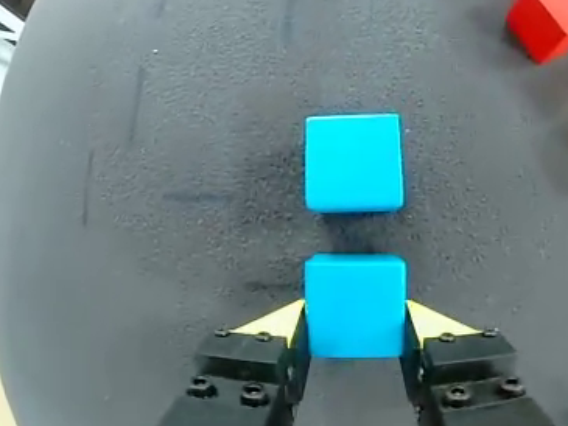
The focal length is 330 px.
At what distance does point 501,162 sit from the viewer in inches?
4.40

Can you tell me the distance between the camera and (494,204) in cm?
11.2

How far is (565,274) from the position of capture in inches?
3.98

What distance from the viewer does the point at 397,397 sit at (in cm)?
11.7

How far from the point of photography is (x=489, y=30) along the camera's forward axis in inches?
4.51

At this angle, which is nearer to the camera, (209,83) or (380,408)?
(380,408)

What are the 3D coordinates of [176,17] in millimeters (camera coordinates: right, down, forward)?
(-68, -108, 158)

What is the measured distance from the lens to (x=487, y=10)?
0.377 feet

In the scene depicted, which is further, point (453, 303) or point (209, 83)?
point (209, 83)

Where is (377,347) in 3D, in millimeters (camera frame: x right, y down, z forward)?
(29, 45, 99)

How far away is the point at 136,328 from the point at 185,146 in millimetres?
95

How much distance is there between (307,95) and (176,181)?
0.233 ft

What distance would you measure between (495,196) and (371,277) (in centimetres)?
6.5

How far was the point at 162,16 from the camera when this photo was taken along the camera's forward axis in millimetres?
161

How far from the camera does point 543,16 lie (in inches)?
3.41

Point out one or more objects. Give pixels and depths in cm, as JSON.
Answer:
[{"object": "blue cube", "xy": [355, 302], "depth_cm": 10.0}]

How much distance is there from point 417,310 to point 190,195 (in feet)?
0.345
